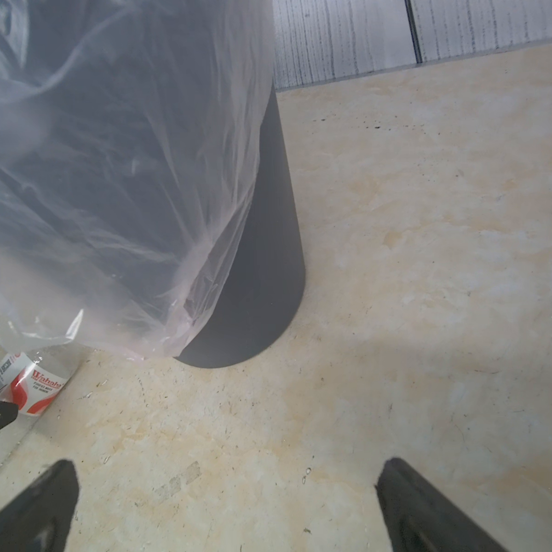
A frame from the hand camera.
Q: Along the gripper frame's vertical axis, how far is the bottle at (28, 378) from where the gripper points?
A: Down 5.5 in.
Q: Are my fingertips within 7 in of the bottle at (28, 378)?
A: No.
